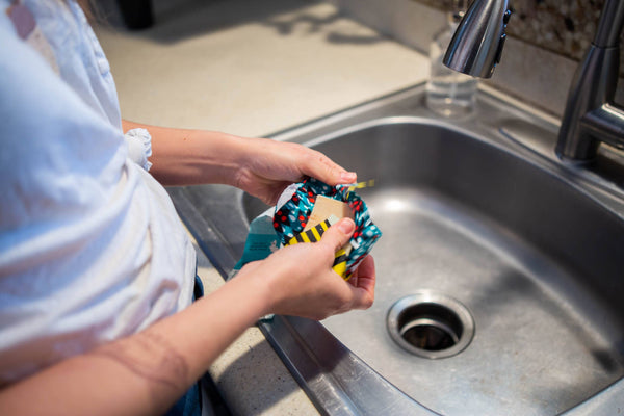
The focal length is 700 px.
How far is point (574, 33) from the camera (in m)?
0.891
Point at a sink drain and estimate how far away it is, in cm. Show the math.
Location: (431, 325)
Edges: (387, 318), (473, 332)
Size in the image = √((473 − 387)² + (332 − 318)²) = 87 px
Physical size ≈ 11.4 cm
Distance = focal length × physical size / size in the image = 700 × 11.4 / 87 = 91.7 cm
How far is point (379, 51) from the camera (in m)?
1.220
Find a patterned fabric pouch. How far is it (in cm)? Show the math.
Location: (303, 210)
Edges: (281, 198), (374, 242)
Size in the image = √((374 − 281)² + (242 − 198)²) = 103 px
Physical size ≈ 10.4 cm
Distance = focal length × physical size / size in the image = 700 × 10.4 / 103 = 70.7 cm
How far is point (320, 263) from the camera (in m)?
0.629
